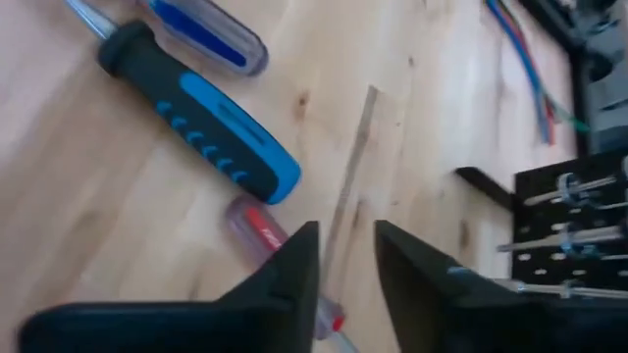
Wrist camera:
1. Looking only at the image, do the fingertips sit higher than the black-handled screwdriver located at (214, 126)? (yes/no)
No.
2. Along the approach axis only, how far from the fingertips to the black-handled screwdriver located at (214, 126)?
6.5 centimetres.
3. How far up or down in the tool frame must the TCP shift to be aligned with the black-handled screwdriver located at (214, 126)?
Up by 2.4 centimetres.
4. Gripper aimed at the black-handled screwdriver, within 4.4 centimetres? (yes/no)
No.
